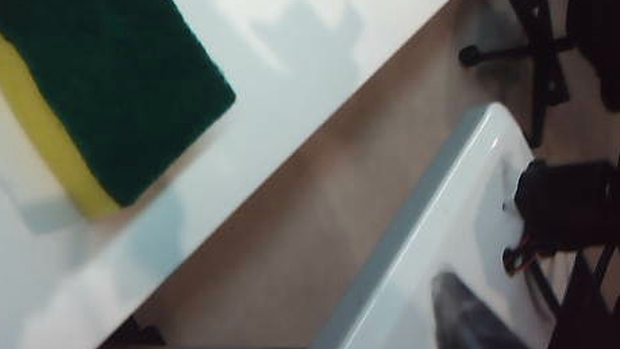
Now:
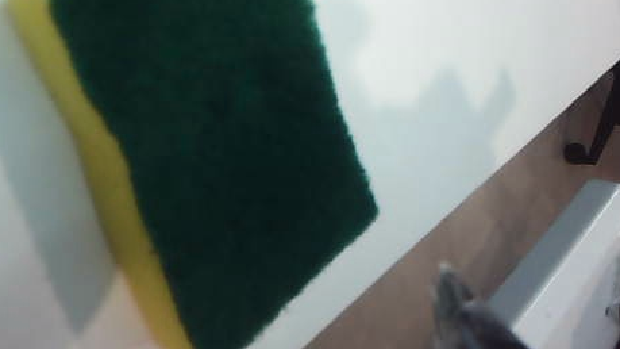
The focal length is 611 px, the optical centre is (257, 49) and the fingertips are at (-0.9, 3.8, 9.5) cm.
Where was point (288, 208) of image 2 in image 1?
[160, 94]
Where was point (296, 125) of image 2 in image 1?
[152, 35]
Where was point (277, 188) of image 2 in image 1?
[147, 80]
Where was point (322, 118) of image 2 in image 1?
[173, 30]
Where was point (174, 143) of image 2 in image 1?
[58, 48]
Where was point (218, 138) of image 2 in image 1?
[92, 45]
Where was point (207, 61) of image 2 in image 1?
out of view
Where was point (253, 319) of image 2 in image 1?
[149, 171]
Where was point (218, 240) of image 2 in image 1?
[108, 114]
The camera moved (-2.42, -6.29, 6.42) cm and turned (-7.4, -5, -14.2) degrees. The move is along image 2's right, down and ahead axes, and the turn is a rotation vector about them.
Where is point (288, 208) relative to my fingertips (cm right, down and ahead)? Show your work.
In image 1: (160, 94)
Lens distortion: small
Without the rotation = (160, 94) rotated by (7.4, 5, 14.2) degrees = (215, -3)
Shift in y = -3 - 208 = -211 px
Pixels from centre = -3 - 49 = -52 px
Depth = (focal length * move down - pixels from centre * move ahead) / shift = (611 * (-6.29) - (-52) * 6.42) / (-211) = (-3843.19 - (-333.84)) / (-211) = -3509.35 / (-211) = 16.6 cm
Right of the camera = (x - centre x) * depth / focal length = (288 - 257) * 16.6 / 611 = 0.8 cm
Down from the camera = (y - centre y) * depth / focal length = (208 - 49) * 16.6 / 611 = 4.3 cm
From the fingertips = (right, down, depth) - fingertips = (0.8, 4.3, 16.6) - (-0.9, 3.8, 9.5) = (1.7, 0.5, 7.1) cm
Would the fingertips close on that exact spot? no
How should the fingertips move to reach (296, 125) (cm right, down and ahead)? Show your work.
In image 1: (152, 35)
Lens distortion: small
Without the rotation = (152, 35) rotated by (7.4, 5, 14.2) degrees = (221, -62)
Shift in y = -62 - 125 = -187 px
Pixels from centre = -62 - 49 = -111 px
Depth = (focal length * move down - pixels from centre * move ahead) / shift = (611 * (-6.29) - (-111) * 6.42) / (-187) = (-3843.19 - (-712.62)) / (-187) = -3130.57 / (-187) = 16.7 cm
Right of the camera = (x - centre x) * depth / focal length = (296 - 257) * 16.7 / 611 = 1.1 cm
Down from the camera = (y - centre y) * depth / focal length = (125 - 49) * 16.7 / 611 = 2.1 cm
From the fingertips = (right, down, depth) - fingertips = (1.1, 2.1, 16.7) - (-0.9, 3.8, 9.5) = (2.0, -1.7, 7.2) cm
Would the fingertips close on that exact spot? no
